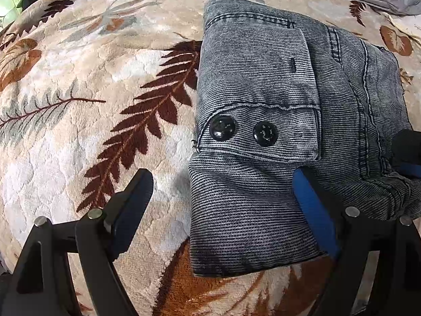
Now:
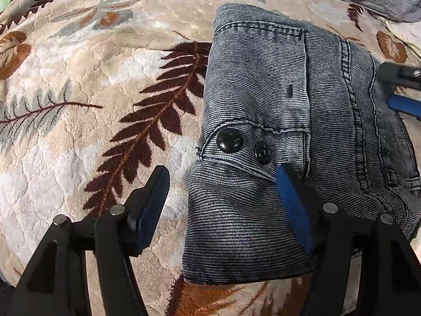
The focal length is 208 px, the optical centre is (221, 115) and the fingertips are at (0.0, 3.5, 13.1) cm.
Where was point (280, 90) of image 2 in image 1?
[273, 77]
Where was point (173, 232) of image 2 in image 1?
[165, 217]
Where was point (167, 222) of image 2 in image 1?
[160, 206]
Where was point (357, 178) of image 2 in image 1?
[359, 164]
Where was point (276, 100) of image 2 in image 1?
[270, 86]
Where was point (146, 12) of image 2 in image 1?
[149, 16]
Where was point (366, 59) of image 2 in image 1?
[357, 47]
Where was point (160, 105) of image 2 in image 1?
[158, 98]
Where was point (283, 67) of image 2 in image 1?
[274, 55]
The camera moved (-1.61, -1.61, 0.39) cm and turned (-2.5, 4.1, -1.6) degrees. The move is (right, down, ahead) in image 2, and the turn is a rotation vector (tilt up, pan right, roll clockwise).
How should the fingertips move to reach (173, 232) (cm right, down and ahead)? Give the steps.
Match in image 1: (165, 217)
Lens distortion: significant, but it mostly cancels in the depth
Without the rotation = (165, 217) rotated by (2.5, -4.1, 1.6) degrees = (147, 206)
Parallax in x = 147 - 173 = -26 px
Pixels from centre = 147 - 221 = -74 px
Depth = (focal length · move right - pixels from centre · move ahead) / parallax = (208 · (-1.61) - (-74) · 0.39) / (-26) = (-334.88 - (-28.86)) / (-26) = -306.02 / (-26) = 11.8 cm
Right of the camera ≈ -3.1 cm
Down from the camera ≈ 7.7 cm
From the fingertips = (right, down, depth) - fingertips = (-3.1, 7.7, 11.8) - (0.0, 3.5, 13.1) = (-3.1, 4.2, -1.3) cm
Would closing now pinch that exact spot? no
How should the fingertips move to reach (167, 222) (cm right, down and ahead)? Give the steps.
Match in image 1: (160, 206)
Lens distortion: too large to triangulate
Estimated depth ≈ 12.1 cm
Right of the camera ≈ -3.5 cm
Down from the camera ≈ 7.1 cm
From the fingertips = (right, down, depth) - fingertips = (-3.5, 7.1, 12.1) - (0.0, 3.5, 13.1) = (-3.5, 3.6, -1.0) cm
Would closing now pinch that exact spot? no
